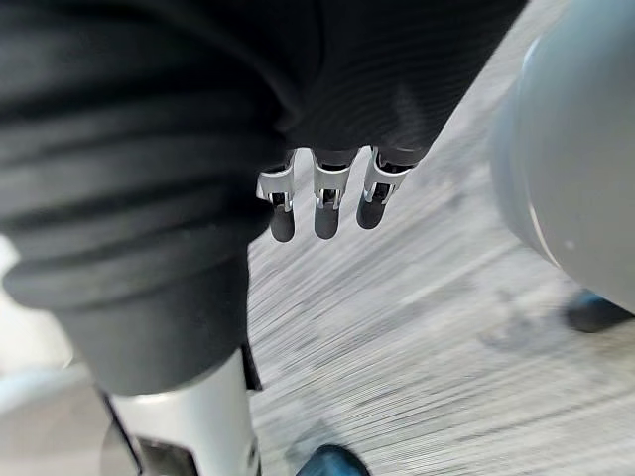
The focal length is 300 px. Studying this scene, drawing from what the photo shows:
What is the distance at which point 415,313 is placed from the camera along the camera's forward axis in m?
0.588

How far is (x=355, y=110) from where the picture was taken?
2.63 inches

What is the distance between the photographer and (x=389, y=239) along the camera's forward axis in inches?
23.13

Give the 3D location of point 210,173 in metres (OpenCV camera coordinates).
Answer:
(-0.016, -0.013, 0.049)

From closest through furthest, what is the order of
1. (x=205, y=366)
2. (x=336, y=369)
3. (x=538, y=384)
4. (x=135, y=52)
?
(x=135, y=52) < (x=205, y=366) < (x=538, y=384) < (x=336, y=369)

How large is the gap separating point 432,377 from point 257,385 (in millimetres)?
613

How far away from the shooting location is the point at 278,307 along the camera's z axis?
2.537 ft

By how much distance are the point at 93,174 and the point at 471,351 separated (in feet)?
2.075

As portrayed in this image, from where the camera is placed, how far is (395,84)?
0.062 metres

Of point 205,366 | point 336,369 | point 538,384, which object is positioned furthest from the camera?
point 336,369

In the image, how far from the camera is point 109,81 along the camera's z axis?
1.49 inches

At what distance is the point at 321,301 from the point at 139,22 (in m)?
0.681

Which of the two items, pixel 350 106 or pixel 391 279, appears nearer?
pixel 350 106

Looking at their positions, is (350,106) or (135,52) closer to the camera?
(135,52)

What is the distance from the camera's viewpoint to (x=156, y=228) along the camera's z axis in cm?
4.8

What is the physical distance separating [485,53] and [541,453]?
71.0 centimetres

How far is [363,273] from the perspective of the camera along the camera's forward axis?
2.062ft

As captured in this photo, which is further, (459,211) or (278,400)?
(278,400)

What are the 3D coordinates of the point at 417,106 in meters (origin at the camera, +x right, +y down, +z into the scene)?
(0.026, -0.034, 0.071)

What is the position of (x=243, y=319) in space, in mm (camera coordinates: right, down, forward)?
(-15, 16, 69)

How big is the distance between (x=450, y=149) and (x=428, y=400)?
0.486 metres

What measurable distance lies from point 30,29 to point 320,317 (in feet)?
2.303

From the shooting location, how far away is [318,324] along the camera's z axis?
71.6 cm
